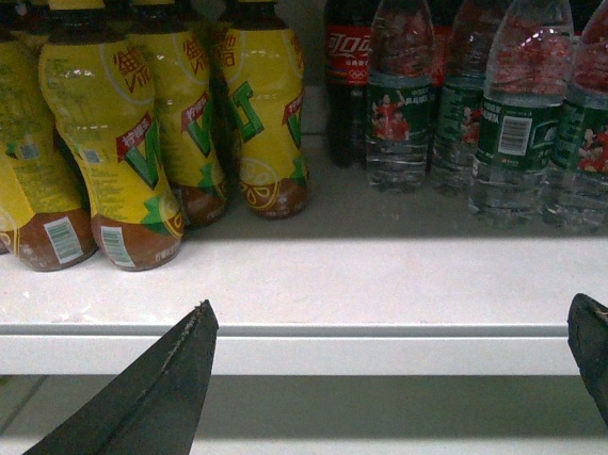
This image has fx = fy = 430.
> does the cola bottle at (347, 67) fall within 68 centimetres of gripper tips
yes
